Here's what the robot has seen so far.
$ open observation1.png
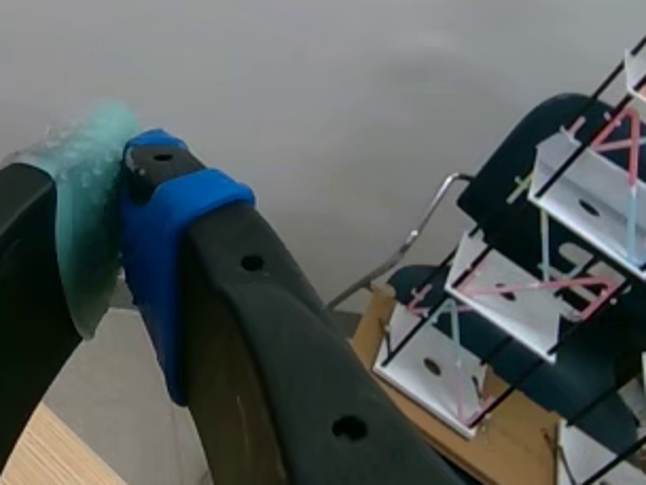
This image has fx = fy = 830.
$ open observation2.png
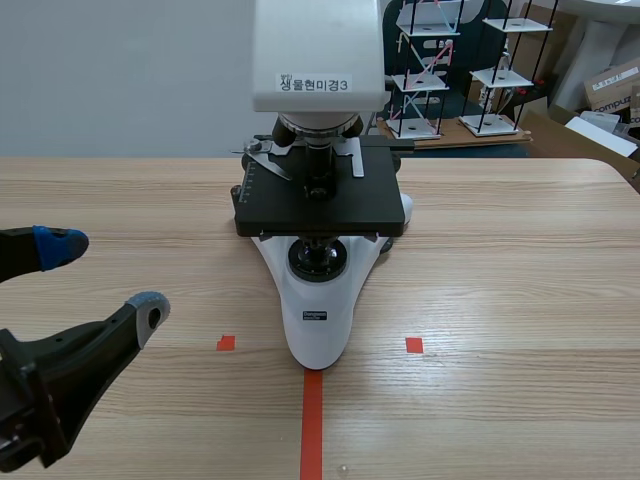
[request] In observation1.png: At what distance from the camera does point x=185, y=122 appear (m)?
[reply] 1.34m
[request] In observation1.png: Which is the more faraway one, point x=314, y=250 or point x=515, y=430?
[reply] point x=314, y=250
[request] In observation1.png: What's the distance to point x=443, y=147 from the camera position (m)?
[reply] 1.48m
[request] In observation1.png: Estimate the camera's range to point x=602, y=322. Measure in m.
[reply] 1.32m
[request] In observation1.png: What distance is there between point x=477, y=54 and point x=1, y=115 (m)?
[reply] 0.77m
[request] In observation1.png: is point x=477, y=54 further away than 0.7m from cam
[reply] yep
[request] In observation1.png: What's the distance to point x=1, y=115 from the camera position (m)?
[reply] 1.25m
